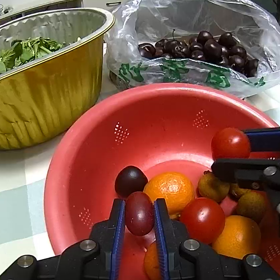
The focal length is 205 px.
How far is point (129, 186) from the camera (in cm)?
15.2
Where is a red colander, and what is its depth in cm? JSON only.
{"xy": [91, 153], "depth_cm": 15.0}
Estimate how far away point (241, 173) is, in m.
0.115
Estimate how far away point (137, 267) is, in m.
0.127
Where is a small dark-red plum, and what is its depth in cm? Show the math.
Position in the image: (139, 213)
Edges: (140, 191), (140, 236)
Apparent size = 236 - 191 = 45 px
Real size ≈ 2.7 cm
Depth = focal length · real size / apparent size = 205 · 2.7 / 45 = 12.3 cm
